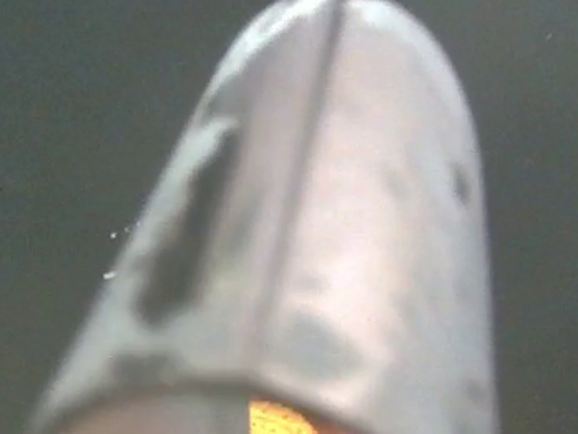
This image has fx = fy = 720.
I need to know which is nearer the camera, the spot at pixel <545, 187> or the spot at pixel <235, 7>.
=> the spot at pixel <545, 187>
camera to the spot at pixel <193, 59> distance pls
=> 0.392m
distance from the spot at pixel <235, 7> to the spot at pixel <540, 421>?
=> 0.275m
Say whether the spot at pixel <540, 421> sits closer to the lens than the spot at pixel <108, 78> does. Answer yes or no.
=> yes
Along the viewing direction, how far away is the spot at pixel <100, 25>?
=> 0.402m
